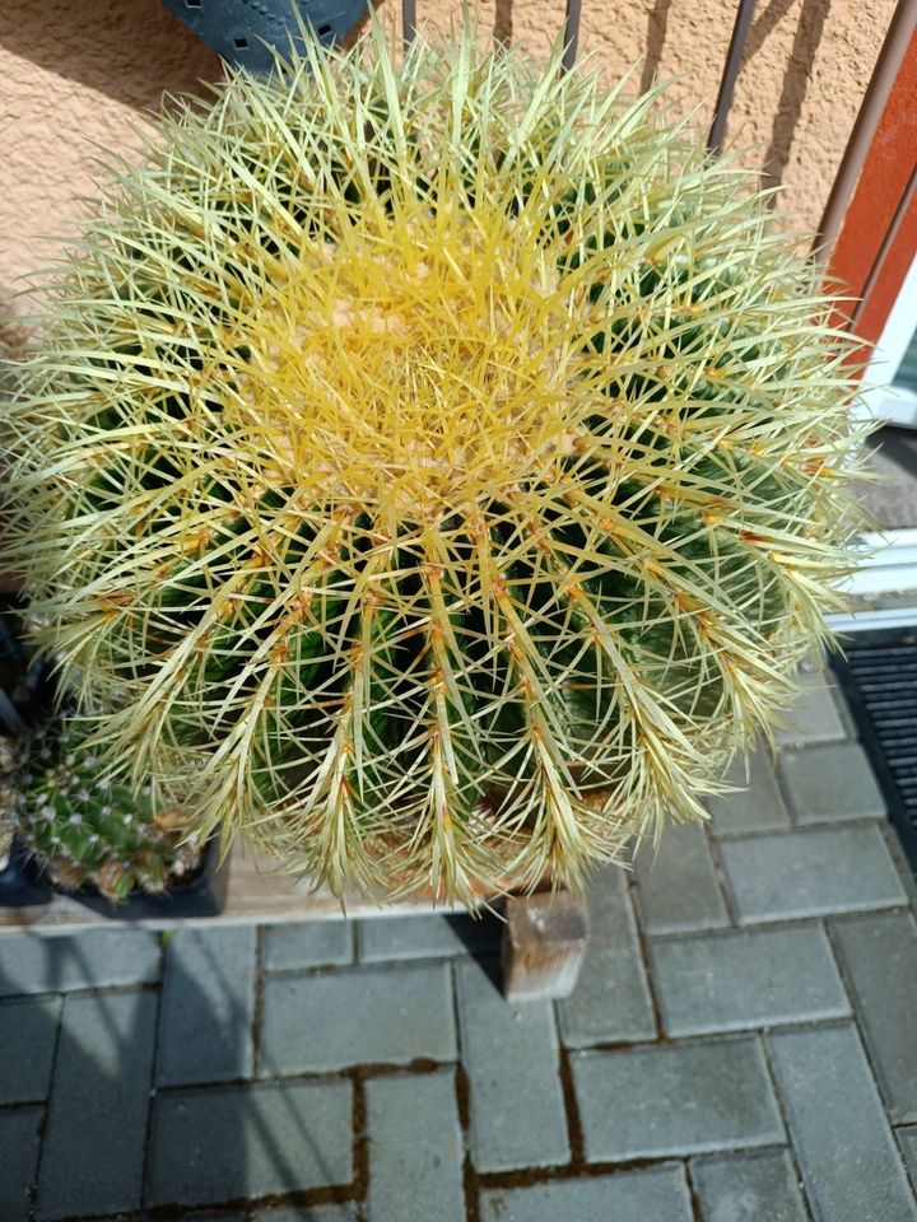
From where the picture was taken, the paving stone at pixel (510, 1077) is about 109.0 cm away.
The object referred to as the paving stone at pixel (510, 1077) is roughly 16.7 cm long.
